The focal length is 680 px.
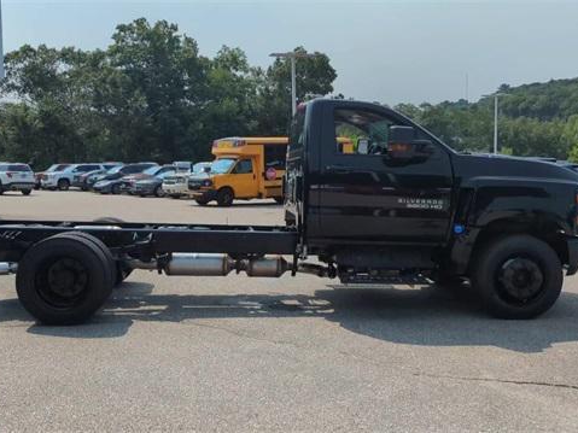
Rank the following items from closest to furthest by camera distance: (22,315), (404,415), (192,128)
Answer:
(404,415), (22,315), (192,128)

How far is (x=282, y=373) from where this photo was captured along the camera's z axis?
547 centimetres

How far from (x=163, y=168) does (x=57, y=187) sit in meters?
8.99

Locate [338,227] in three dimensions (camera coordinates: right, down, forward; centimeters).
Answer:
(53, 12, 735)

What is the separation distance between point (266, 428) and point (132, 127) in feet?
189

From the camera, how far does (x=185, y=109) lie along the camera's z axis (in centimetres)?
6187

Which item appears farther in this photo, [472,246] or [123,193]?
[123,193]

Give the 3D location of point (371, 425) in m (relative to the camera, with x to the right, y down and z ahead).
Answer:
(0.53, 1.36, 4.46)

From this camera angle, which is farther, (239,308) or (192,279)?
(192,279)

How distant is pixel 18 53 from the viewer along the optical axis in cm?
6248

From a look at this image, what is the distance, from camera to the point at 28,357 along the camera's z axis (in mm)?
5760

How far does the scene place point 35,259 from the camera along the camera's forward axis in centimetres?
684

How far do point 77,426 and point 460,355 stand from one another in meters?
3.38

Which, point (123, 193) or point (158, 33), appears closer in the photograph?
point (123, 193)

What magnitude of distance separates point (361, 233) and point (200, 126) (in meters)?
54.4

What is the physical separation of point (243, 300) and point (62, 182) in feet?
117

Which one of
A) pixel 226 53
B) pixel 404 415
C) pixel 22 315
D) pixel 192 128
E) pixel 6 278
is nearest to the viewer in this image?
pixel 404 415

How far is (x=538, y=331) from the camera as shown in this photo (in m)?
6.99

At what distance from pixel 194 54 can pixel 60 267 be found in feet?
197

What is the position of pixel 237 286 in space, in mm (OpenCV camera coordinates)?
(-696, 937, 9102)

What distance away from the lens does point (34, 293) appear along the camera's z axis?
6.82 meters

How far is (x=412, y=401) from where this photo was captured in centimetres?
492

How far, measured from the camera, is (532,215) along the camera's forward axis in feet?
24.4
